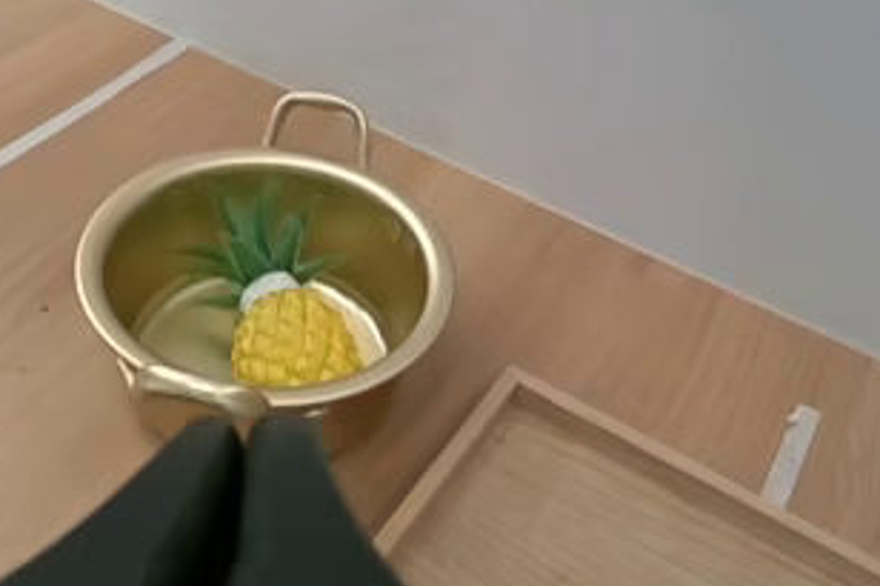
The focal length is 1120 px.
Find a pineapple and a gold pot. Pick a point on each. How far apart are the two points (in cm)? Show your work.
Pineapple: at (295, 338), depth: about 49.1 cm
Gold pot: at (135, 281), depth: about 52.4 cm
Difference across the image: about 8.1 cm
Depth difference = 52.4 - 49.1 = 3.3 cm
Distance = sqrt(difference across the image^2 + depth difference^2) = sqrt(8.1^2 + 3.3^2) = 8.7 cm
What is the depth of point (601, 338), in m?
0.576
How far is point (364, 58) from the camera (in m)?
0.681
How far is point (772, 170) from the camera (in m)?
0.566
